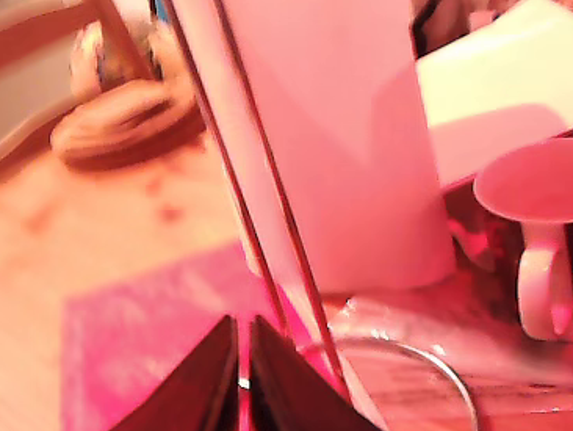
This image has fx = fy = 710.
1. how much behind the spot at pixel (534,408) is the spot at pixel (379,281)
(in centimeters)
~10.1 cm
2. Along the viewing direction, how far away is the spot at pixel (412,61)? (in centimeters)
~37.8 cm
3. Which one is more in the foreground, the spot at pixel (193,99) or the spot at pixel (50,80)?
the spot at pixel (193,99)
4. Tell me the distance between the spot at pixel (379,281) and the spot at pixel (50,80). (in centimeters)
~173.0 cm
